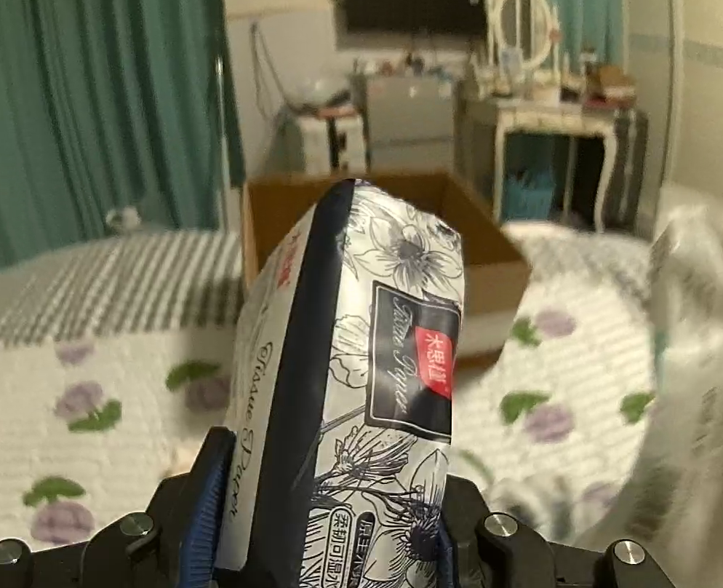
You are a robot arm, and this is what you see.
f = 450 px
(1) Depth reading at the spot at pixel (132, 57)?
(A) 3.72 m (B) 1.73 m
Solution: B
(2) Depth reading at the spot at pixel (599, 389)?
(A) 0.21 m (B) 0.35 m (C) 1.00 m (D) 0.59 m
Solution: B
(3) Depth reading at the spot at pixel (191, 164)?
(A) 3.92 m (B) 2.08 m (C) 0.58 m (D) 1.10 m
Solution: B
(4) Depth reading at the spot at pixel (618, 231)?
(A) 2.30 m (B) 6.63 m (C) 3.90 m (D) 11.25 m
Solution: A
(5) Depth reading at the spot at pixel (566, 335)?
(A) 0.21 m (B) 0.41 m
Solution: B
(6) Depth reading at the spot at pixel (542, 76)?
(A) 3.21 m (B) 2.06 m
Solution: B
